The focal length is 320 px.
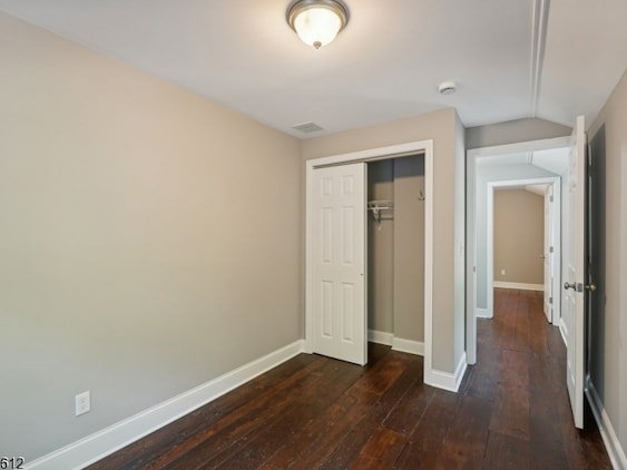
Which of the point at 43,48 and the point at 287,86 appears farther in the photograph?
the point at 287,86

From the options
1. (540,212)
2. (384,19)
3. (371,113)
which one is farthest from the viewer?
(540,212)

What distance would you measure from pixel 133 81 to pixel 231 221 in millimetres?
1209

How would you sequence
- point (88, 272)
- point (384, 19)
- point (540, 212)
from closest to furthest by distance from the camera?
point (384, 19), point (88, 272), point (540, 212)

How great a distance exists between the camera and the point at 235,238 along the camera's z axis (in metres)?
2.84

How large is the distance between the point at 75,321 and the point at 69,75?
4.55ft

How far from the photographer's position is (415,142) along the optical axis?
284cm

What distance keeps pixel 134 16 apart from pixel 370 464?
2.73 meters

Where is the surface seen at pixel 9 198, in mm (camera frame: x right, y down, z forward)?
(-1508, -180, 1613)

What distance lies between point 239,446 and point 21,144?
6.90 feet

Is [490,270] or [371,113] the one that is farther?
[490,270]

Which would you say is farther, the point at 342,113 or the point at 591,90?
the point at 342,113

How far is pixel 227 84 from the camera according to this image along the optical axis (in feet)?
7.58

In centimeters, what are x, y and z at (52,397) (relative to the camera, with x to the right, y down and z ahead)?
(-141, 88, 176)

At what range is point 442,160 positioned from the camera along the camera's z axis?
2717 mm

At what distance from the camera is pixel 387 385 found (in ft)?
9.19

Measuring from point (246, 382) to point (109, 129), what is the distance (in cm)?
226

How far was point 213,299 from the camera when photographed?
8.66ft

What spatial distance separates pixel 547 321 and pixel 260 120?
4853 millimetres

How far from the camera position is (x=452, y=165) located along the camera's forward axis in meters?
2.67

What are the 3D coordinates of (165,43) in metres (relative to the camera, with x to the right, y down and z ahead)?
(-0.84, -1.09, 1.83)

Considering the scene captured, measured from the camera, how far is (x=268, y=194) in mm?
3186

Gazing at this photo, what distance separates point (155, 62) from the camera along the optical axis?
2036 mm
